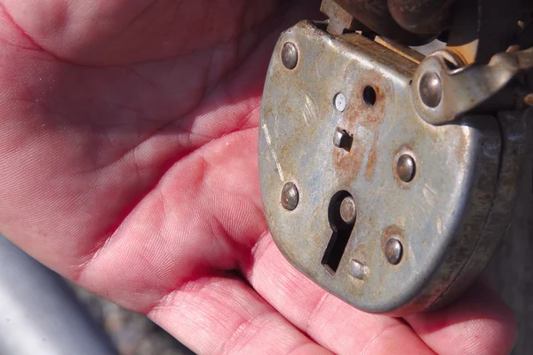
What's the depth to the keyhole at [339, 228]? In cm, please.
25.1

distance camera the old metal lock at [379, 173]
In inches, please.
9.4

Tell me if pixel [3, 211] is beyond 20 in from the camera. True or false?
False

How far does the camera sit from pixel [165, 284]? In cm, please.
29.6

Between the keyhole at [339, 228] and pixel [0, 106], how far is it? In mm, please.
103

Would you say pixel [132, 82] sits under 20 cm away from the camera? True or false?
False

